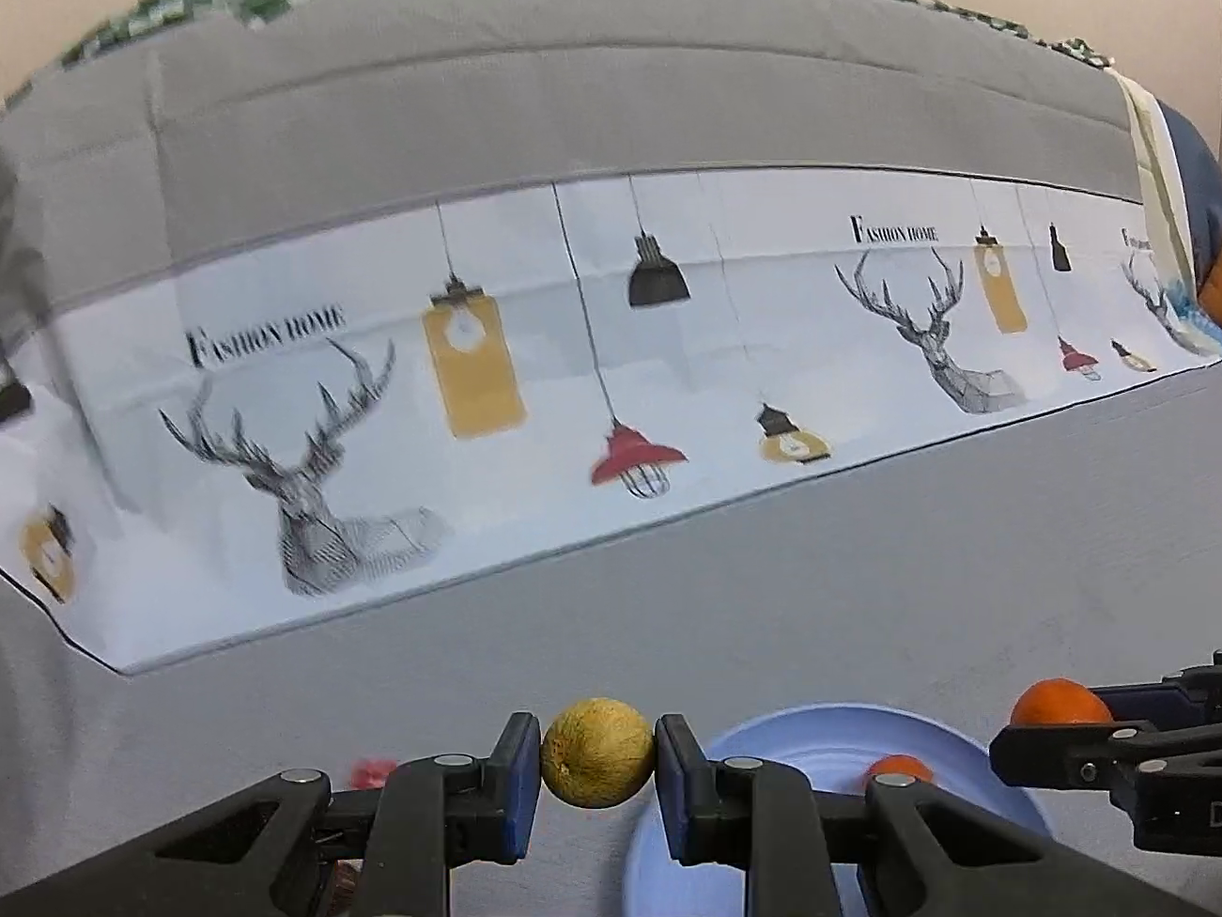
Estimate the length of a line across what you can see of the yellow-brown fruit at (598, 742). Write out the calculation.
Real size ≈ 2.4 cm
Endpoints: (598, 697), (598, 809)
Size in pixels = 809 - 697 = 112 px
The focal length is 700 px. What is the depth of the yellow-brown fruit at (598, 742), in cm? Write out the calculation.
Depth = focal length * real size / size in pixels = 700 * 2.4 / 112 = 15.0 cm
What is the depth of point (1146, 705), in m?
0.170
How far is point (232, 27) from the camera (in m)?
0.385
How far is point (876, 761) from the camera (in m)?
0.322
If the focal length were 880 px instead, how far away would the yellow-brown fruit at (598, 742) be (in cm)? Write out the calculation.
Depth = focal length * real size / size in pixels = 880 * 2.4 / 112 = 18.9 cm
